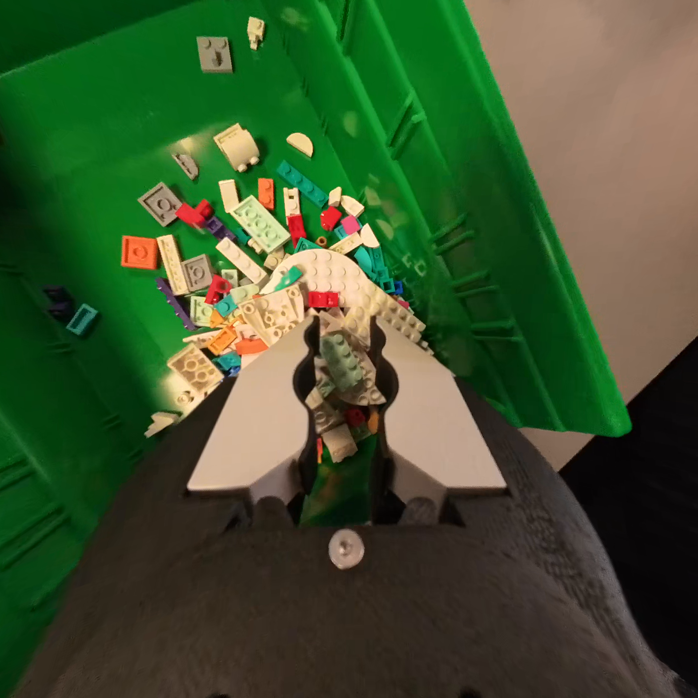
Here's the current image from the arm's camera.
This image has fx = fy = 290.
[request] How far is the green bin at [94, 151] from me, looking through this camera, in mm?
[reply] About 156mm.
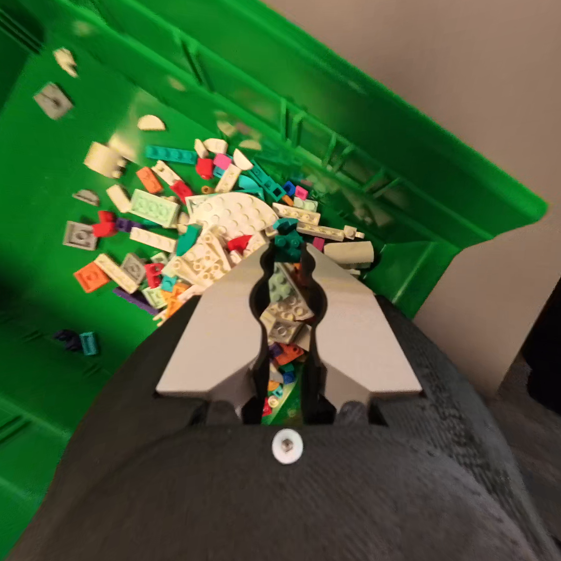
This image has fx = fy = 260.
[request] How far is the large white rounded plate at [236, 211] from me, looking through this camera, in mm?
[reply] About 161mm.
